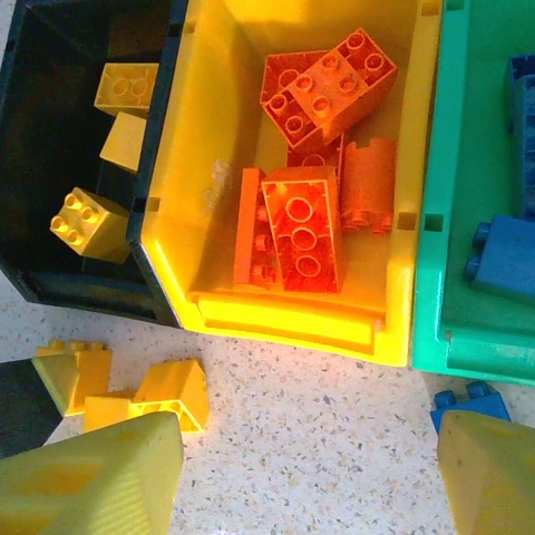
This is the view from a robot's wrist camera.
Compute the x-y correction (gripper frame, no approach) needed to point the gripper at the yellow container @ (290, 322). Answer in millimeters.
It's 8 mm to the left and 43 mm down in the gripper's frame.

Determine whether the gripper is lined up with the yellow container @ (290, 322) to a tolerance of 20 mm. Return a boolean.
false

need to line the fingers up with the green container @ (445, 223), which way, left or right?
Right for the green container @ (445, 223).

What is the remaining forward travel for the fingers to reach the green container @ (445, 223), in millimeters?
Still 81 mm.

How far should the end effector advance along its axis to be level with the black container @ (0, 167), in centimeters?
About 17.7 cm, forward only.

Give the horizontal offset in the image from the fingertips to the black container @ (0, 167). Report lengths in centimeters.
About 17.4 cm to the left.

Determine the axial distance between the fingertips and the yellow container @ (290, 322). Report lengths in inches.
That'd be 4.3 in.

